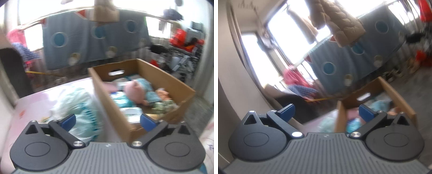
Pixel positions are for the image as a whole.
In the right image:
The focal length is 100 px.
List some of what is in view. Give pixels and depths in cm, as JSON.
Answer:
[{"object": "box", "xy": [397, 96], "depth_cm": 28.3}, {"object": "tan padded jacket", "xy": [338, 22], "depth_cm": 92.5}]

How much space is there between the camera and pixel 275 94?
846 millimetres

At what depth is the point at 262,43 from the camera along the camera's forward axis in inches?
53.45

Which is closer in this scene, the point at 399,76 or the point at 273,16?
the point at 399,76

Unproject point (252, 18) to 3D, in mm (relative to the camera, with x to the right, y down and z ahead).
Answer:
(-1822, -1598, 1547)

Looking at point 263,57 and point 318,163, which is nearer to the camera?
point 318,163

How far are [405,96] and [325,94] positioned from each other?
4.530 ft

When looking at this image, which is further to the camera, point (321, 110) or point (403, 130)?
point (321, 110)

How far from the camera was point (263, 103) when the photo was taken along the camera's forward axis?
73.0cm

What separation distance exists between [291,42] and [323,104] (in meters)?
1.496

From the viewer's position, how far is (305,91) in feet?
3.950

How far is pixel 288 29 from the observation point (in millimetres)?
1886

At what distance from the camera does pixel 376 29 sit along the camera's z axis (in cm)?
116.7

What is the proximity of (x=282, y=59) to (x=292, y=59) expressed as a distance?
231 mm

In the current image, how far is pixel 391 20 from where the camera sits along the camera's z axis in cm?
103.6

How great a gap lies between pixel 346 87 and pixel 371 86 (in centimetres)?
112.3

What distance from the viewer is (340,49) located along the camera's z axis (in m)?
1.439

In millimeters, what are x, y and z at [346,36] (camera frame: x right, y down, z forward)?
(207, -484, 950)
